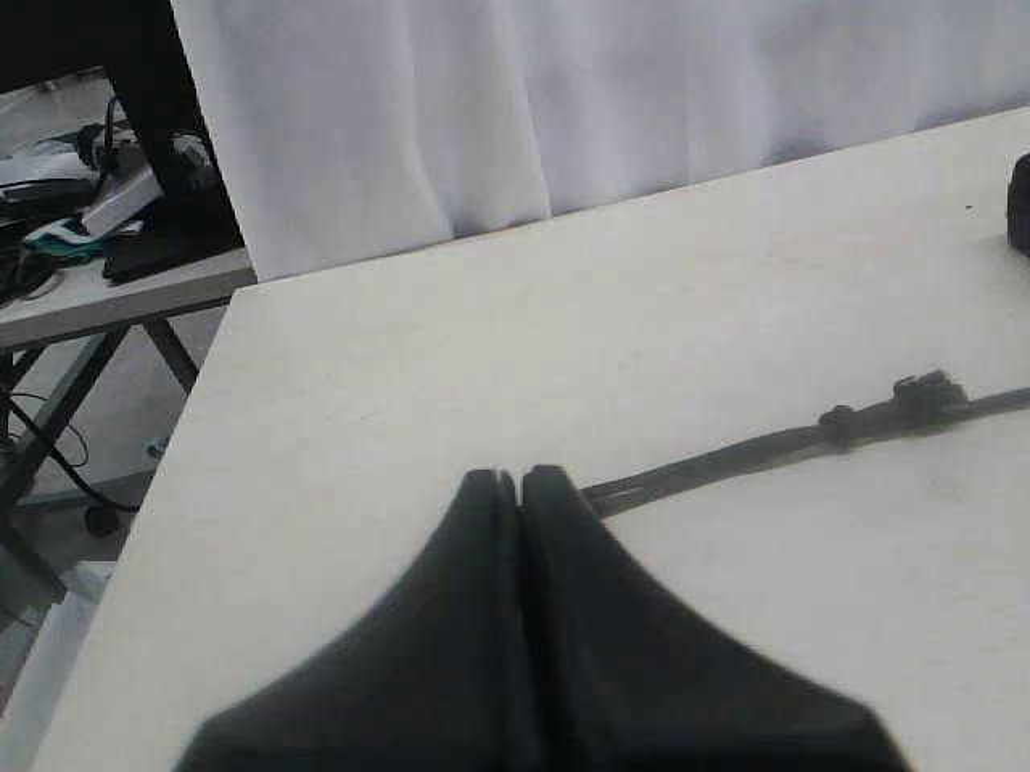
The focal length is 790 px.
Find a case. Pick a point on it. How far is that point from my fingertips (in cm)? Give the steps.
Where the fingertips would meet: at (523, 561), depth: about 12.0 cm
Case: at (1017, 200), depth: about 45.2 cm
Forward = object depth - fingertip depth = 45.2 - 12.0 = 33.2 cm
Right of the fingertips: about 28.4 cm
Down from the fingertips: about -11.7 cm
Straight-line distance = sqrt(forward^2 + right^2 + down^2) = sqrt(33.2^2 + 28.4^2 + (-11.7)^2) = 45.2 cm
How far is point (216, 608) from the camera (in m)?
0.379
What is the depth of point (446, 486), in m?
0.418
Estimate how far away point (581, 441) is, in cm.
42.5
